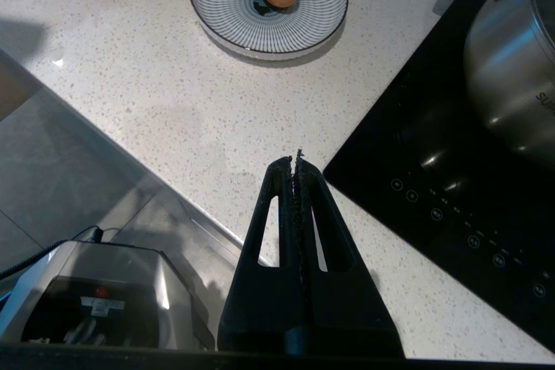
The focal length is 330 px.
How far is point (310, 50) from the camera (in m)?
0.353
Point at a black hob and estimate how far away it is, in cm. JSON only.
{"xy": [483, 209], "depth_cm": 33.6}
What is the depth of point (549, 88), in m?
0.269
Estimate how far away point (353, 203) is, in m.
0.329
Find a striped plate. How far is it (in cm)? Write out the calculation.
Position in the image: (266, 32)
Endpoints: (205, 30), (336, 30)
Span in pixels = 336 - 205 = 131 px
Actual span: about 14.3 cm
Distance = focal length * actual span / span in pixels = 330 * 14.3 / 131 = 36.0 cm
